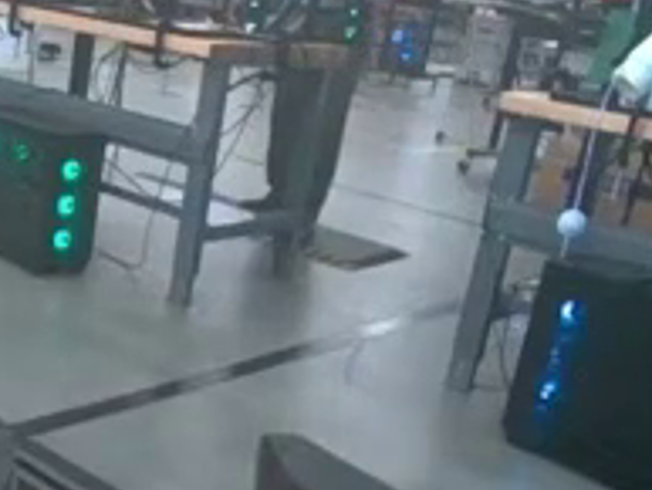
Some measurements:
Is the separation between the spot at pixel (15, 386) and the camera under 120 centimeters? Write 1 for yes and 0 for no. 0
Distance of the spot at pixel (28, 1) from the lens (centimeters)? 328.1 centimeters
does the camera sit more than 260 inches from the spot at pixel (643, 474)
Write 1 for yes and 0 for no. 0
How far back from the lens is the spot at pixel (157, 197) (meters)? 3.768 meters
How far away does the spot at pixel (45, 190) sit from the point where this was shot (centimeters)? 344.6 centimeters
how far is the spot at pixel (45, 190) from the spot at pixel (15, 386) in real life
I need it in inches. 38.0 inches
